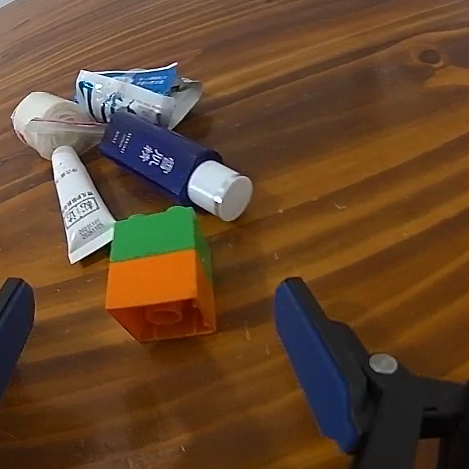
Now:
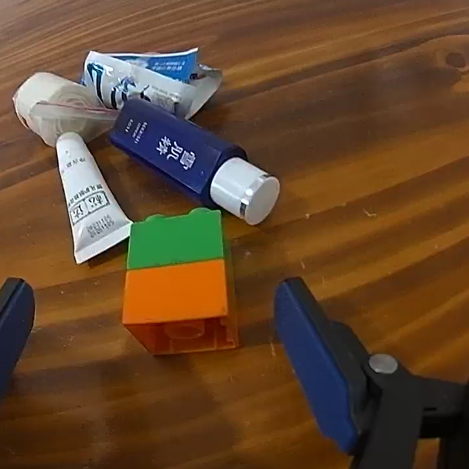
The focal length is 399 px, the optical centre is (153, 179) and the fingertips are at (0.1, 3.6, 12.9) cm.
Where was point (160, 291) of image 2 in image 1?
[138, 279]
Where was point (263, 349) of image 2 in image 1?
[238, 333]
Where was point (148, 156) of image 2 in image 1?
[133, 164]
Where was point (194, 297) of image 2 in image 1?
[169, 283]
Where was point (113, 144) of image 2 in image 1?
[103, 155]
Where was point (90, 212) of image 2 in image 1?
[82, 216]
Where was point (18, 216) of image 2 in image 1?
[17, 224]
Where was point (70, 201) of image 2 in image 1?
[64, 207]
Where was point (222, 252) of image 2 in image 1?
[194, 243]
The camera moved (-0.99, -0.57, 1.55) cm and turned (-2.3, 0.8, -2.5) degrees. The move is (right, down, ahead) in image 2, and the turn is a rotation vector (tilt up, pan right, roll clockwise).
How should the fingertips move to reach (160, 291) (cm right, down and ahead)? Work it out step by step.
Match in image 1: (138, 279)
Lens distortion: small
With the camera's turn undone = (138, 279) rotated by (2.3, -0.8, 2.5) degrees = (129, 261)
Shift in x = 129 - 160 = -31 px
Pixels from centre = 129 - 153 = -24 px
Depth = (focal length * move right - pixels from centre * move ahead) / shift = (399 * (-0.99) - (-24) * 1.55) / (-31) = (-395.01 - (-37.2)) / (-31) = -357.81 / (-31) = 11.5 cm
Right of the camera = (x - centre x) * depth / focal length = (160 - 153) * 11.5 / 399 = 0.2 cm
Down from the camera = (y - centre y) * depth / focal length = (291 - 179) * 11.5 / 399 = 3.2 cm
From the fingertips = (right, down, depth) - fingertips = (0.2, 3.2, 11.5) - (0.1, 3.6, 12.9) = (0.1, -0.4, -1.4) cm
Is that point where the fingertips would close? yes
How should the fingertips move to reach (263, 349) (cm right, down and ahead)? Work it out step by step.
Match in image 1: (238, 333)
Lens distortion: too large to triangulate
Estimated depth ≈ 12.3 cm
Right of the camera ≈ 3.7 cm
Down from the camera ≈ 5.8 cm
From the fingertips = (right, down, depth) - fingertips = (3.7, 5.8, 12.3) - (0.1, 3.6, 12.9) = (3.6, 2.2, -0.6) cm
Is that point where the fingertips would close? no
